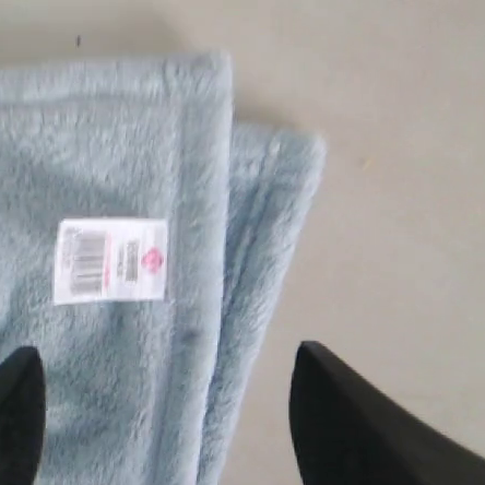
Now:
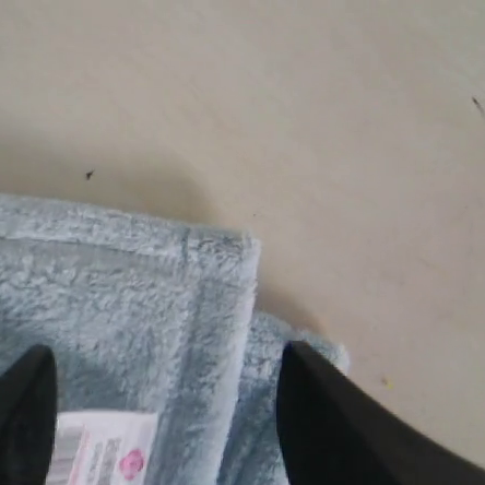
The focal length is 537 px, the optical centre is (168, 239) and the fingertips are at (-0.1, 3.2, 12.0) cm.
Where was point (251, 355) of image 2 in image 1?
[239, 159]
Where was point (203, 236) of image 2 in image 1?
[179, 64]
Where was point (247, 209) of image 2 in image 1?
[216, 32]
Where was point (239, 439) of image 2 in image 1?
[242, 233]
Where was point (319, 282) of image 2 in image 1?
[290, 84]
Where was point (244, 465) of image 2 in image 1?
[247, 251]
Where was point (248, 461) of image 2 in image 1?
[251, 247]
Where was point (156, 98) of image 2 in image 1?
out of view
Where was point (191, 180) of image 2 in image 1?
[165, 22]
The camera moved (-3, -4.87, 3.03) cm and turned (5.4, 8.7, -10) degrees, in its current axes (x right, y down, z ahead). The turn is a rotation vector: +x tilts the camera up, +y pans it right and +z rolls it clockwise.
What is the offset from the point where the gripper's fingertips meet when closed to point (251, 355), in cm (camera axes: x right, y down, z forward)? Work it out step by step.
Match in image 1: (239, 159)
Lens distortion: small
Corrected for the turn = (239, 159) rotated by (-5.4, -8.7, 10) degrees = (165, 217)
Parallax in y = 217 - 355 = -138 px
Pixels from centre = 217 - 239 = -22 px
Depth = (focal length * move down - pixels from centre * move ahead) / parallax = (537 * (-4.87) - (-22) * 3.03) / (-138) = (-2615.19 - (-66.66)) / (-138) = -2548.53 / (-138) = 18.5 cm
Right of the camera = (x - centre x) * depth / focal length = (251 - 168) * 18.5 / 537 = 2.9 cm
Down from the camera = (y - centre y) * depth / focal length = (355 - 239) * 18.5 / 537 = 4.0 cm
From the fingertips = (right, down, depth) - fingertips = (2.9, 4.0, 18.5) - (-0.1, 3.2, 12.0) = (3.0, 0.8, 6.5) cm
Between the fingers? no
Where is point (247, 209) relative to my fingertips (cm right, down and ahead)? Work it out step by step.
Match in image 1: (216, 32)
Lens distortion: small
Corrected for the turn = (216, 32) rotated by (-5.4, -8.7, 10) degrees = (164, 93)
Parallax in y = 93 - 209 = -116 px
Pixels from centre = 93 - 239 = -146 px
Depth = (focal length * move down - pixels from centre * move ahead) / parallax = (537 * (-4.87) - (-146) * 3.03) / (-116) = (-2615.19 - (-442.38)) / (-116) = -2172.81 / (-116) = 18.7 cm
Right of the camera = (x - centre x) * depth / focal length = (247 - 168) * 18.7 / 537 = 2.8 cm
Down from the camera = (y - centre y) * depth / focal length = (209 - 239) * 18.7 / 537 = -1.0 cm
From the fingertips = (right, down, depth) - fingertips = (2.8, -1.0, 18.7) - (-0.1, 3.2, 12.0) = (2.9, -4.2, 6.7) cm
Between the fingers? no
